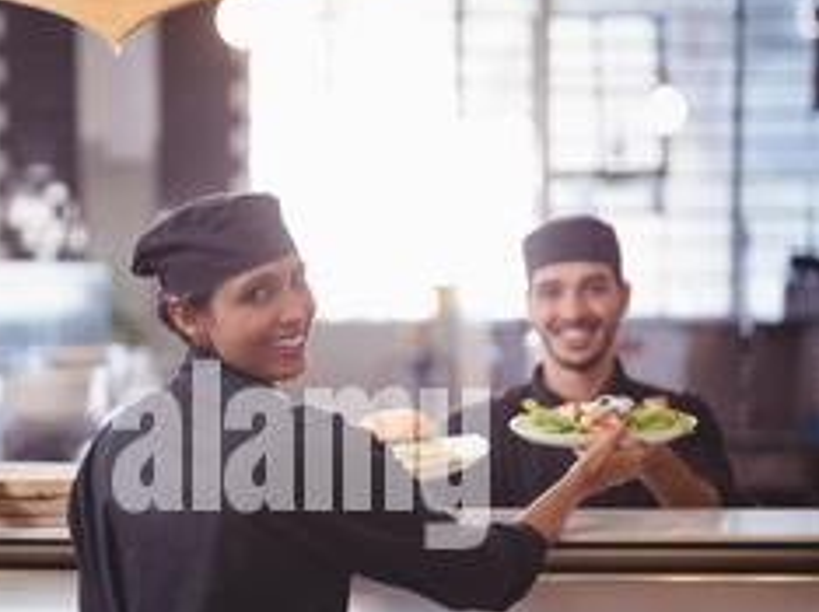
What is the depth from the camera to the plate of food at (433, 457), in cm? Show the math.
Edge pixels: (396, 461), (488, 446)
Physical span parallel to the image plane ≈ 14.8 cm
Apparent span = √((488 - 396)² + (461 - 446)²) = 93 px
Focal length ≈ 2030 px
Depth = focal length · physical span / apparent span = 2030 · 14.8 / 93 = 323.1 cm
